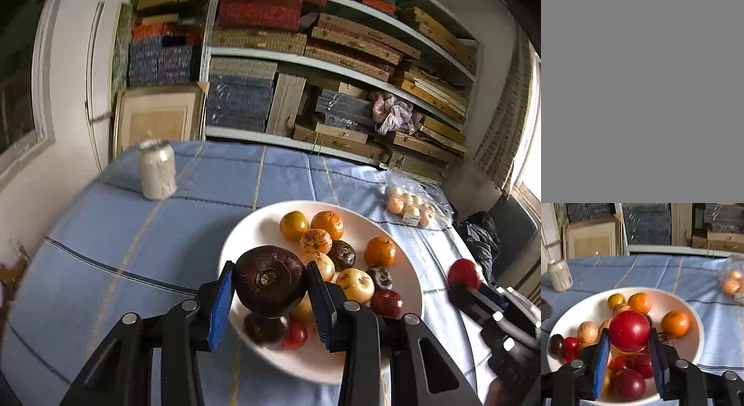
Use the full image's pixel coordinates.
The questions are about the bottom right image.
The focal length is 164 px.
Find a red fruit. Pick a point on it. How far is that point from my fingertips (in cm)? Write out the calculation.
Where the fingertips would meet: at (629, 337), depth ≈ 12.9 cm
Red fruit: at (629, 330), depth ≈ 11.4 cm
Forward = object depth - fingertip depth = 11.4 - 12.9 = -1.5 cm
Right of the fingertips ≈ 0.0 cm
Down from the fingertips ≈ -1.0 cm
Straight-line distance = √(forward² + right² + down²) = √((-1.5)² + 0.0² + (-1.0)²) = 1.8 cm
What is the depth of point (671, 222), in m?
1.167
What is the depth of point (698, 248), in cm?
114.7
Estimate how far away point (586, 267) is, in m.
0.595
